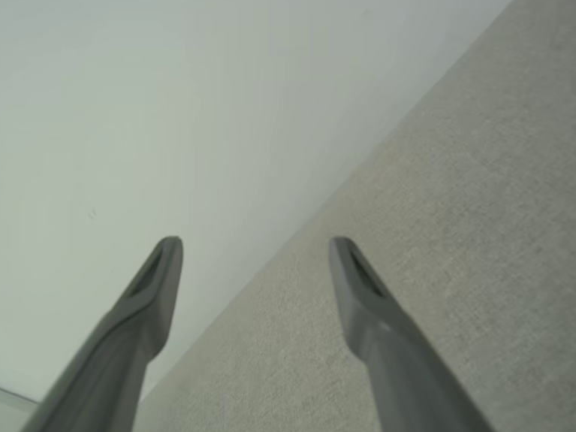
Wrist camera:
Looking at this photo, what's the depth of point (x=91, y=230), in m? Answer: 0.681 m
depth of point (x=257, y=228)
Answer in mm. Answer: 696 mm
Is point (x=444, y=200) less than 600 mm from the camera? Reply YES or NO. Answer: YES
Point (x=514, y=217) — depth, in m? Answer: 0.225 m
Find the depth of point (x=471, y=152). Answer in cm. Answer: 28.7 cm
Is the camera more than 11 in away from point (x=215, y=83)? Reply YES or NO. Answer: YES
